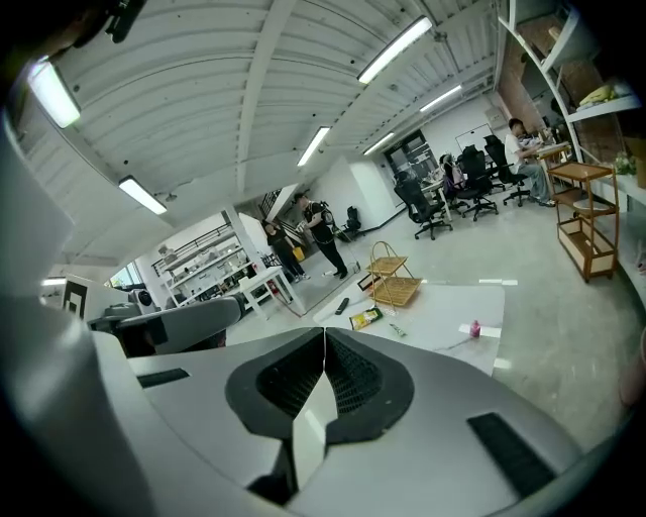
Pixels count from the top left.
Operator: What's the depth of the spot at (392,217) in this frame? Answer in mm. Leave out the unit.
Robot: 5124
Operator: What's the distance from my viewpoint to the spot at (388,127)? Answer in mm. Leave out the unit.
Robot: 3529
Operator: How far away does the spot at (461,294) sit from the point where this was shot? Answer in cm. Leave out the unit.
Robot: 55.2
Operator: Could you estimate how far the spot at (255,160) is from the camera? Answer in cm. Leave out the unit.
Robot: 268.4
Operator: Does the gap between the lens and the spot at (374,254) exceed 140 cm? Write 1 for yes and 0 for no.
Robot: 1
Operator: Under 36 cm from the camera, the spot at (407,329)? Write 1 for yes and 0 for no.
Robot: 0
